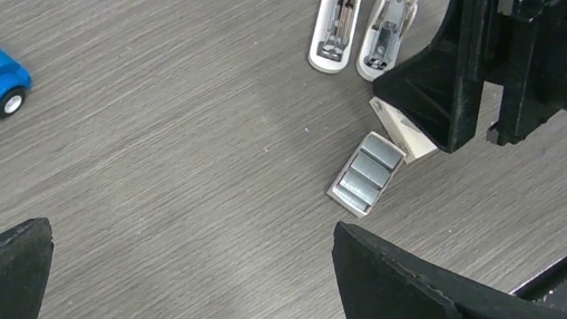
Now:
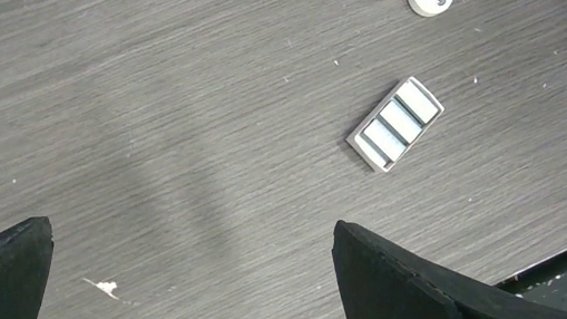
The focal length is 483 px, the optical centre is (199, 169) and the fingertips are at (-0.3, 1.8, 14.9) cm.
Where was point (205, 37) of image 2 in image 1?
[192, 125]
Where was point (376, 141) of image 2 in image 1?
[352, 190]
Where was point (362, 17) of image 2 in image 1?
[322, 90]
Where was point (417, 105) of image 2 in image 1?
[382, 154]
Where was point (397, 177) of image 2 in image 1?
[378, 220]
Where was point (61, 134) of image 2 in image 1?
[80, 221]
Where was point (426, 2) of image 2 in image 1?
[372, 71]
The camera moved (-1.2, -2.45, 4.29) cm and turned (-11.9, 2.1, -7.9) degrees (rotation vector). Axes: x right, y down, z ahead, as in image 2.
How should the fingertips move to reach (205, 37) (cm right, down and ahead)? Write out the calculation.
Same point in image 1: (192, 125)
Lens distortion: small
With the camera's turn undone = (192, 125) rotated by (11.9, -2.1, 7.9) degrees = (187, 19)
Parallax in x = 187 - 205 = -18 px
Pixels from centre = 187 - 199 = -12 px
Depth = (focal length * move right - pixels from centre * move ahead) / parallax = (483 * (-1.2) - (-12) * 4.29) / (-18) = (-579.6 - (-51.48)) / (-18) = -528.12 / (-18) = 29.3 cm
Right of the camera = (x - centre x) * depth / focal length = (205 - 199) * 29.3 / 483 = 0.4 cm
Down from the camera = (y - centre y) * depth / focal length = (37 - 169) * 29.3 / 483 = -8.0 cm
From the fingertips = (right, down, depth) - fingertips = (0.4, -8.0, 29.3) - (-0.3, 1.8, 14.9) = (0.7, -9.8, 14.4) cm
Between the fingers? no
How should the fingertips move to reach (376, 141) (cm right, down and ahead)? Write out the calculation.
Same point in image 1: (352, 190)
Lens distortion: small
With the camera's turn undone = (352, 190) rotated by (11.9, -2.1, 7.9) degrees = (336, 109)
Parallax in x = 336 - 376 = -40 px
Pixels from centre = 336 - 199 = 137 px
Depth = (focal length * move right - pixels from centre * move ahead) / parallax = (483 * (-1.2) - 137 * 4.29) / (-40) = (-579.6 - 587.73) / (-40) = -1167.33 / (-40) = 29.2 cm
Right of the camera = (x - centre x) * depth / focal length = (376 - 199) * 29.2 / 483 = 10.7 cm
Down from the camera = (y - centre y) * depth / focal length = (141 - 169) * 29.2 / 483 = -1.7 cm
From the fingertips = (right, down, depth) - fingertips = (10.7, -1.7, 29.2) - (-0.3, 1.8, 14.9) = (11.0, -3.5, 14.3) cm
Between the fingers? no
